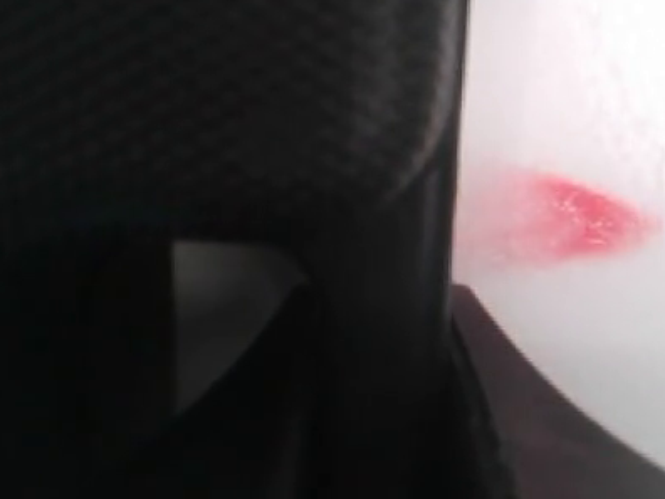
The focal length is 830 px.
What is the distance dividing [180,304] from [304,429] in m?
0.052

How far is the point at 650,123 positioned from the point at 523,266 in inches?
1.10

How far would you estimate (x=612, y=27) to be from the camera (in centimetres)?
11.2

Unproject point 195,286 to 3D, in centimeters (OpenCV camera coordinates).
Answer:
(-2.1, 0.5, 12.8)

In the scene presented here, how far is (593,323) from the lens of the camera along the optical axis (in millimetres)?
127

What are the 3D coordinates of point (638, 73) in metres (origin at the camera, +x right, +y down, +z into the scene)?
(0.043, -0.025, 0.114)

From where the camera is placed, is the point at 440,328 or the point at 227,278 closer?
the point at 440,328

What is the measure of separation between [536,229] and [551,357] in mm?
21

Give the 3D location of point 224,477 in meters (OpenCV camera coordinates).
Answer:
(-0.009, 0.018, 0.070)

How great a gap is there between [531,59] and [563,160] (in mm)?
16

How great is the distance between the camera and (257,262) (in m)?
0.127

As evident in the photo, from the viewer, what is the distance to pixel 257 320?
0.424 feet

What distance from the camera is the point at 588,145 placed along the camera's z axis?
118mm

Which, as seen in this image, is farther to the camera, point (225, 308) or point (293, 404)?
point (225, 308)

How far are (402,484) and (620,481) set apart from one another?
1.03 inches

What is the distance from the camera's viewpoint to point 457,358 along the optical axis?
94mm

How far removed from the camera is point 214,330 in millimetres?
130

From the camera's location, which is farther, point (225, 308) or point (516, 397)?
point (225, 308)

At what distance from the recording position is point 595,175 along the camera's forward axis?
119 mm

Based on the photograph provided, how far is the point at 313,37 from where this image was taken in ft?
0.222
